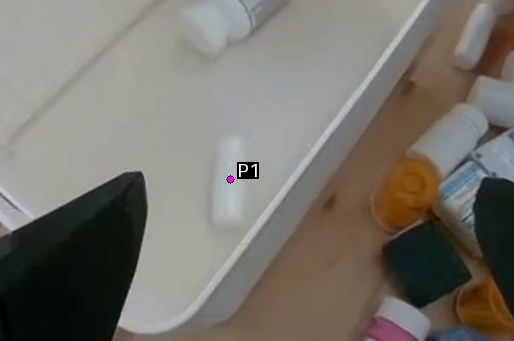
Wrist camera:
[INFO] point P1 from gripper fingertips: 12.6 inches
